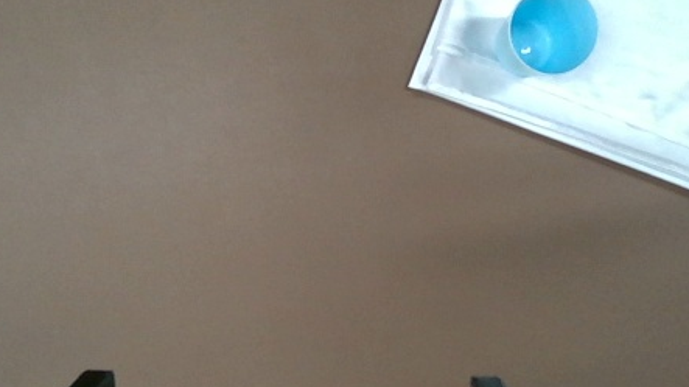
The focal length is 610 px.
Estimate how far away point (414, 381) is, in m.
0.612
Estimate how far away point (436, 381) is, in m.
0.611
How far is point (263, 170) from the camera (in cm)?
60.2
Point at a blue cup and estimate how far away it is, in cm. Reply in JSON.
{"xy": [552, 27], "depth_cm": 54.7}
